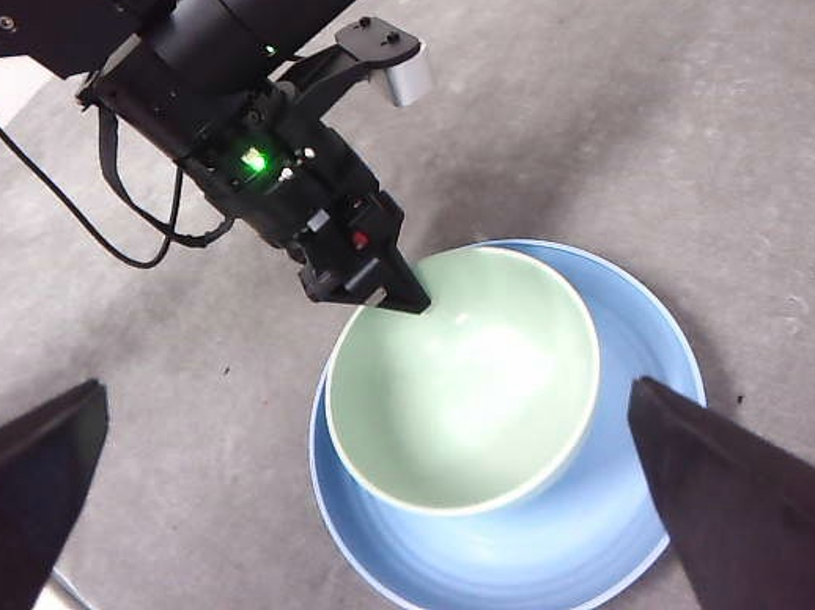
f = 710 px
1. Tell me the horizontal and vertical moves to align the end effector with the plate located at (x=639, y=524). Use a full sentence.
The gripper is lined up with the plate located at (x=639, y=524) once it moves 4.7 in to the right and 6.4 in down.
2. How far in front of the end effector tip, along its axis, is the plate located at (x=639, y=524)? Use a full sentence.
To be level with the plate located at (x=639, y=524), the gripper must still advance 5.6 in.
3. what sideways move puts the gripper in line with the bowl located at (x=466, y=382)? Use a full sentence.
The sideways correction needed to align the end effector with the bowl located at (x=466, y=382) is 2.0 in to the right.
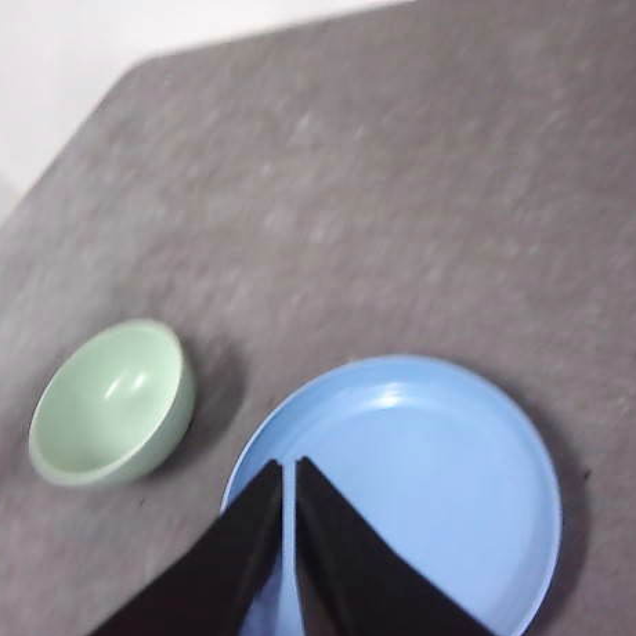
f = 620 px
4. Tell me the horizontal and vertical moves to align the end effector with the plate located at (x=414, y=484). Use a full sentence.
The gripper is lined up with the plate located at (x=414, y=484) once it moves 3.0 in to the right and 5.9 in down.
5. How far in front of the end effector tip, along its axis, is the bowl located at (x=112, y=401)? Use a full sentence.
To be level with the bowl located at (x=112, y=401), the gripper must still advance 14.6 in.
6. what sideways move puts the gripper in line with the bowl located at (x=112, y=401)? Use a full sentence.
The sideways correction needed to align the end effector with the bowl located at (x=112, y=401) is 5.8 in to the left.
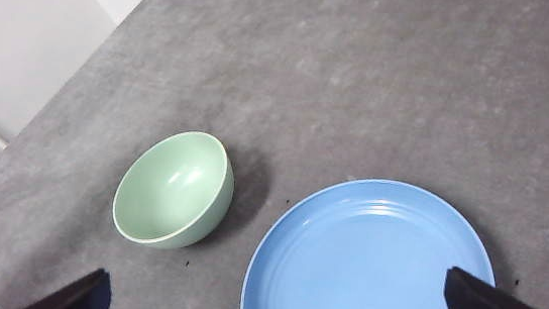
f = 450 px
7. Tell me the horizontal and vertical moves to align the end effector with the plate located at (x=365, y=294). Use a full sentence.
The gripper is lined up with the plate located at (x=365, y=294) once it moves 2.8 in to the right and 6.1 in down.
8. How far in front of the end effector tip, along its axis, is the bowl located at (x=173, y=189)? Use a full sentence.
To be level with the bowl located at (x=173, y=189), the gripper must still advance 15.3 in.
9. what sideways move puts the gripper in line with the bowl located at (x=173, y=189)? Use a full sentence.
The sideways correction needed to align the end effector with the bowl located at (x=173, y=189) is 4.8 in to the left.
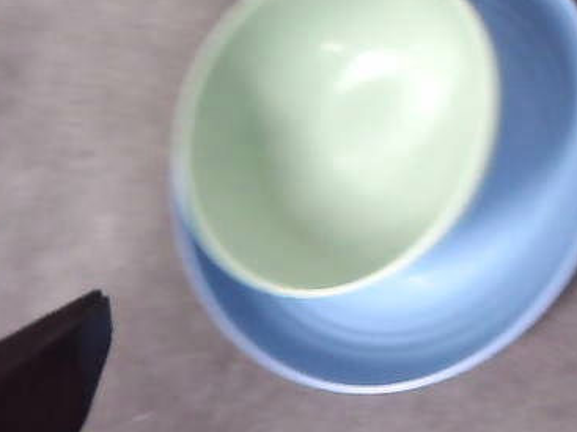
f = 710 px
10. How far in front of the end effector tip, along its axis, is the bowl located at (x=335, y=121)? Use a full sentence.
To be level with the bowl located at (x=335, y=121), the gripper must still advance 8.2 in.
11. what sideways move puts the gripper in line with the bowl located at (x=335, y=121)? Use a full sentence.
The sideways correction needed to align the end effector with the bowl located at (x=335, y=121) is 0.7 in to the left.
